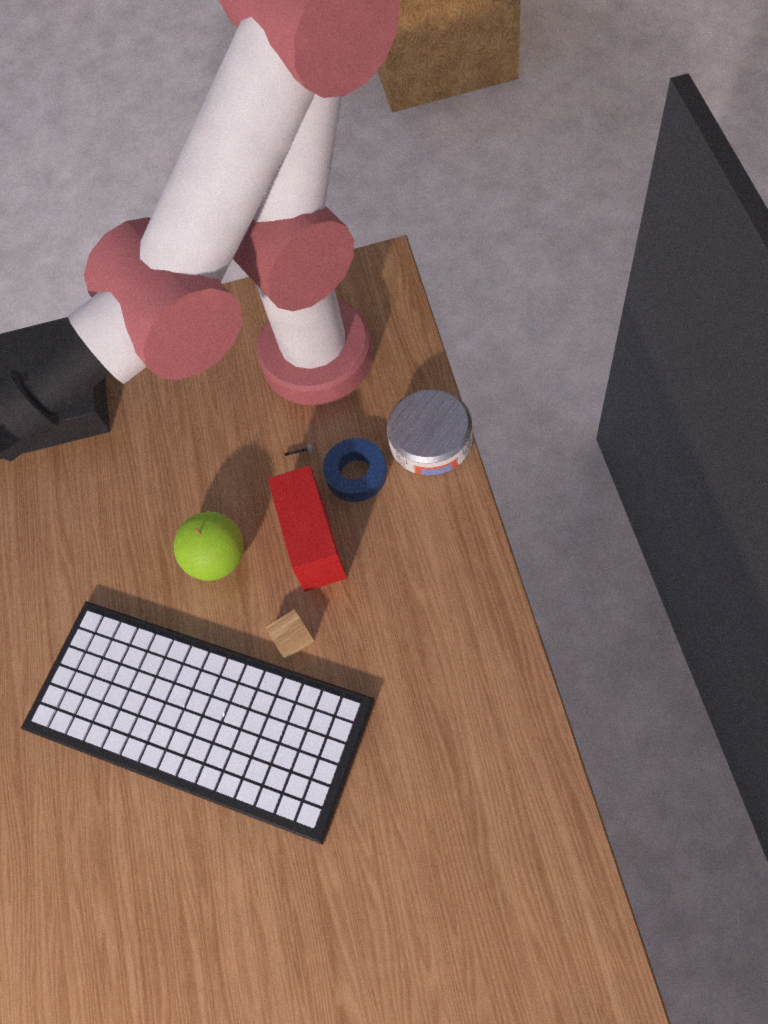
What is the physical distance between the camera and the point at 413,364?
967 mm

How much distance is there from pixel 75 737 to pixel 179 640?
12.4 centimetres

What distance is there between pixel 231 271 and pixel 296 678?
1286mm

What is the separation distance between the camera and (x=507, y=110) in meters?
2.009

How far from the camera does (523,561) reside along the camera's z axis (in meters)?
1.553

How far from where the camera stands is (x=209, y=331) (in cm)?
74.7

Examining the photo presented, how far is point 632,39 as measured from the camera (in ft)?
6.760

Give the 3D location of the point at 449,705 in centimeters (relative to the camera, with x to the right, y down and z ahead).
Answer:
(5.9, 17.3, 80.8)

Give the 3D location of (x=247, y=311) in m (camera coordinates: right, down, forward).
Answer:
(-0.154, -0.227, 1.022)

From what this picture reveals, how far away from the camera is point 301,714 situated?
80.2 cm

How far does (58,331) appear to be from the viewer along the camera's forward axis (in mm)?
987

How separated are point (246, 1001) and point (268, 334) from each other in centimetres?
62.8

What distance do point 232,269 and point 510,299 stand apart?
0.587 m

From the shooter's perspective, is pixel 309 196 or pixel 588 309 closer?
pixel 309 196

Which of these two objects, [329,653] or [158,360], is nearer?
[158,360]

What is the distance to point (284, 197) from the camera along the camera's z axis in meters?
0.741

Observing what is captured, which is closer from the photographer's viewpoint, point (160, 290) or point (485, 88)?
point (160, 290)

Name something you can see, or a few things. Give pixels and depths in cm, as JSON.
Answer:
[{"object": "block", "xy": [289, 634], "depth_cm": 82.9}]
